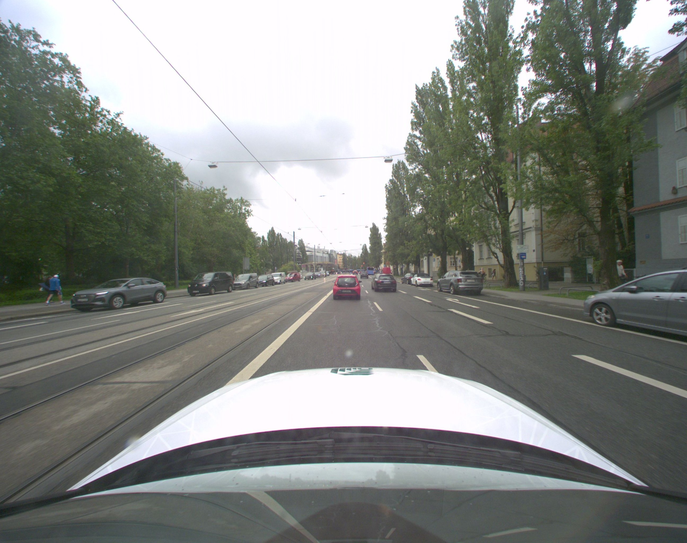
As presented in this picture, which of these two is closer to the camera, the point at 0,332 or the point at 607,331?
the point at 607,331

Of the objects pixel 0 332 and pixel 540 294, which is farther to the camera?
pixel 540 294

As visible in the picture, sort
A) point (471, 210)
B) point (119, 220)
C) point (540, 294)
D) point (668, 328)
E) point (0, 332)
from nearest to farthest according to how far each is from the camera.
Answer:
1. point (668, 328)
2. point (0, 332)
3. point (540, 294)
4. point (471, 210)
5. point (119, 220)

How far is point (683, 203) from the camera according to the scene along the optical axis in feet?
50.0

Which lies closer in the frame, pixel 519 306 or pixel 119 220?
pixel 519 306

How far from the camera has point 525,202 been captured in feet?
48.0

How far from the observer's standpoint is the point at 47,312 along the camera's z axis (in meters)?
12.5

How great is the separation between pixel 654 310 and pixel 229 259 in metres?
62.8

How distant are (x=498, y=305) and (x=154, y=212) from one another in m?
30.8

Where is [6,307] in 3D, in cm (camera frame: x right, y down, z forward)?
(-1868, 205, 1404)

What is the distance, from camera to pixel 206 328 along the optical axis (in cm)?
726

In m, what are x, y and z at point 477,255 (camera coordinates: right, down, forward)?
(19.50, -2.09, 38.71)

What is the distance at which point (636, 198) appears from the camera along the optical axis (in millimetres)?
17844

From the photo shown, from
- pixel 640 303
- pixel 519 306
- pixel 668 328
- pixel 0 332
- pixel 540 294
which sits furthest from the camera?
pixel 540 294

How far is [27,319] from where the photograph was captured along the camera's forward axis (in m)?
11.0

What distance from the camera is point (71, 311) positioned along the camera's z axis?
44.1 ft

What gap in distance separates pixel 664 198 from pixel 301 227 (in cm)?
4468

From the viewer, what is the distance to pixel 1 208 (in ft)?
55.3

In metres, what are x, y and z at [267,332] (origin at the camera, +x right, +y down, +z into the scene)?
(-2.11, 1.60, 6.69)

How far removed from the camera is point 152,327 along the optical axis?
7790mm

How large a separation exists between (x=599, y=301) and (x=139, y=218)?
31.7 meters

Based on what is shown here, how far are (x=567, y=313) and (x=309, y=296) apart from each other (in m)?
13.0

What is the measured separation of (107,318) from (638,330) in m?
17.2
